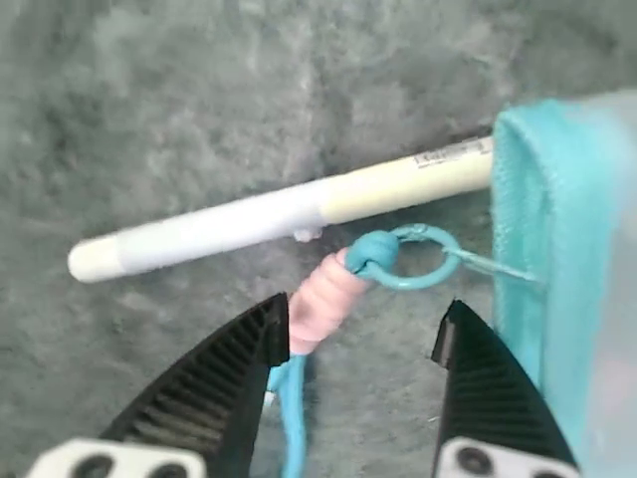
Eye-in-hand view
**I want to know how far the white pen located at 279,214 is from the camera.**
0.115 metres

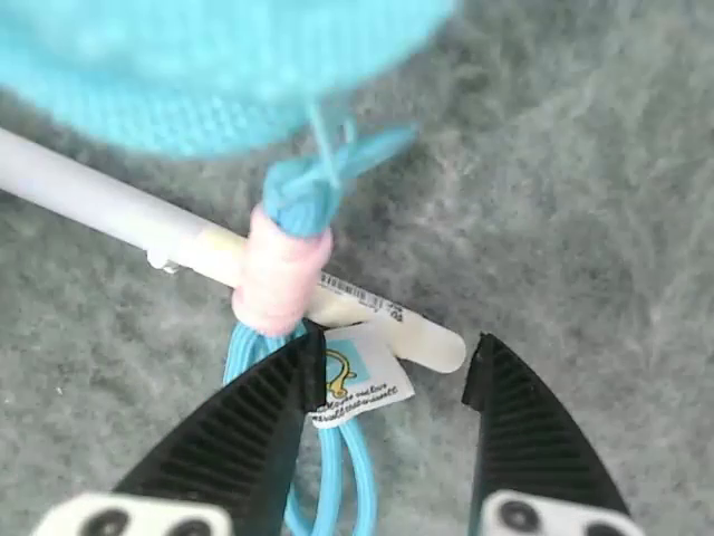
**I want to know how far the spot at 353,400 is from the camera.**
0.124 metres

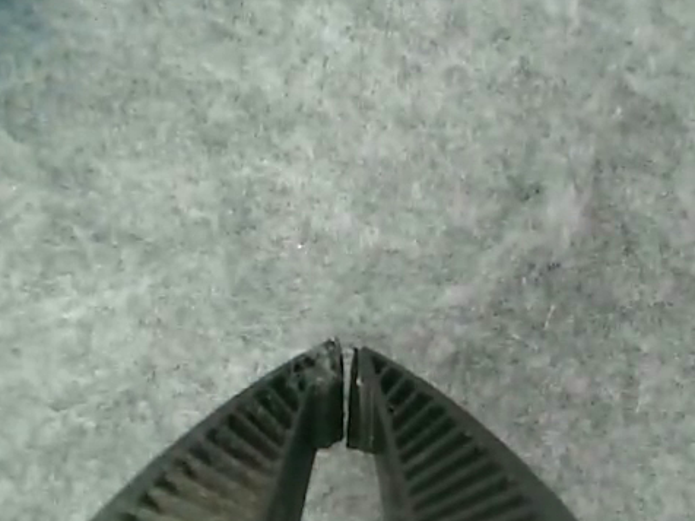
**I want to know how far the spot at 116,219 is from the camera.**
0.144 metres

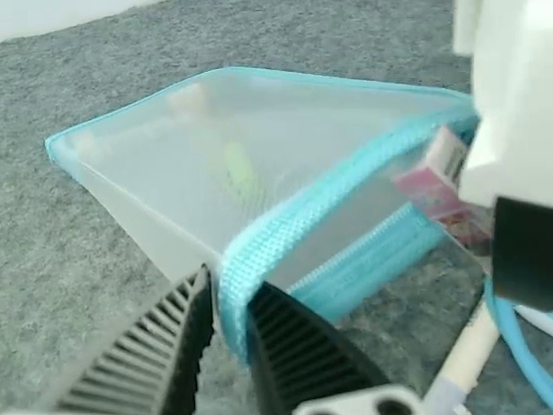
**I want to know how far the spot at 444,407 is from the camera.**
0.168 metres

